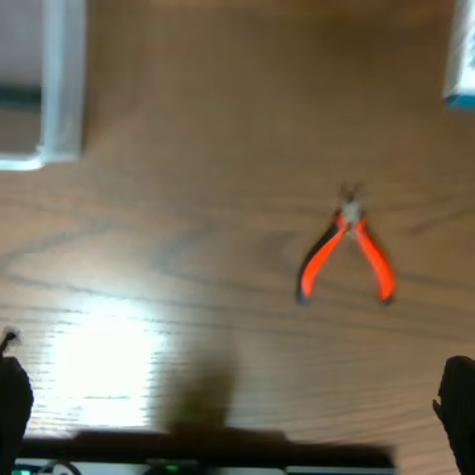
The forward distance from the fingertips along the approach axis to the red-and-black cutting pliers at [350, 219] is 0.269 m.
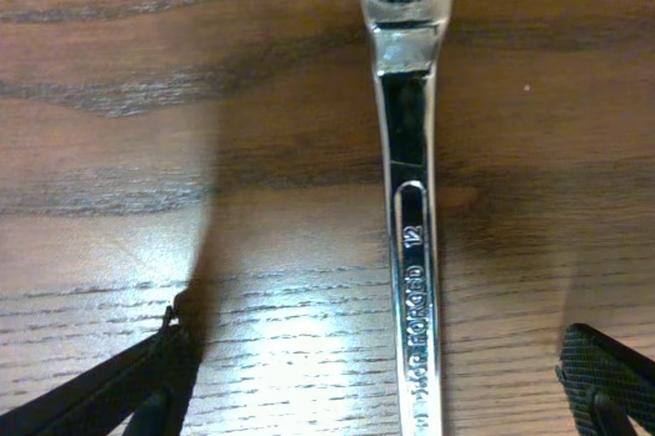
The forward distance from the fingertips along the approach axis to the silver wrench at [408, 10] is 0.011 m.
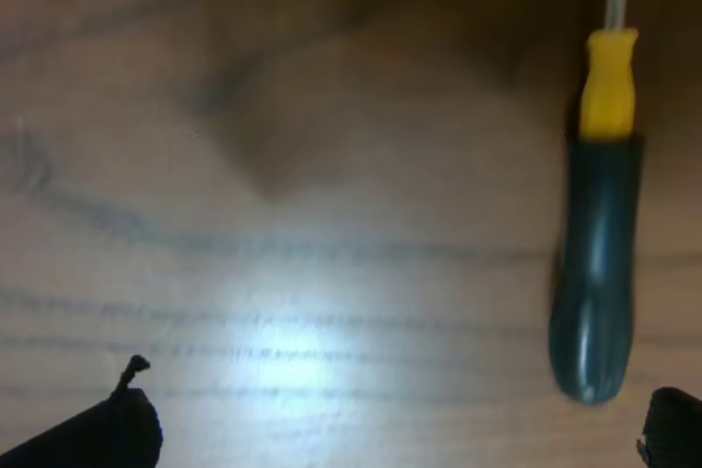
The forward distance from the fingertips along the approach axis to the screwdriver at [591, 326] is 0.041 m.
